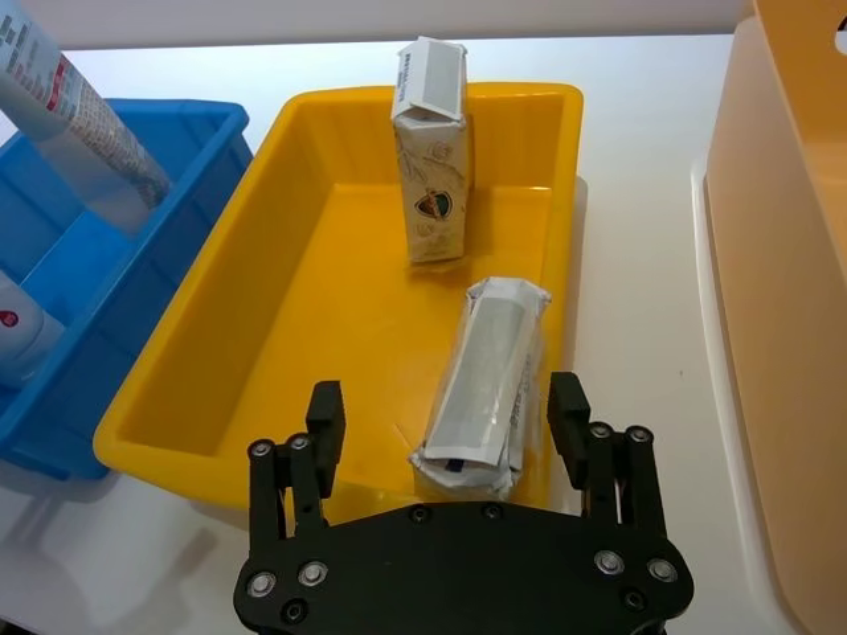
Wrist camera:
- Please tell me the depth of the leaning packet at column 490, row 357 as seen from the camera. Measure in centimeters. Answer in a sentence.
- The distance between the lens and the leaning packet at column 490, row 357 is 15.9 cm.
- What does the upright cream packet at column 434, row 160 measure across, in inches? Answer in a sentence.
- In reality, the upright cream packet at column 434, row 160 is 1.4 in wide.
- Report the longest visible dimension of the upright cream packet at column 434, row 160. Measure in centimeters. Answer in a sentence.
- The real-world length of the upright cream packet at column 434, row 160 comes to approximately 12.0 cm.
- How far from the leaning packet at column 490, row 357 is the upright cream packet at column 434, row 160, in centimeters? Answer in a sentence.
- The upright cream packet at column 434, row 160 and the leaning packet at column 490, row 357 sit about 13.0 cm from each other.
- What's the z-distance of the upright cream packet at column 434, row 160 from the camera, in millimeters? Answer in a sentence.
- From the lens, the upright cream packet at column 434, row 160 is about 253 mm away.
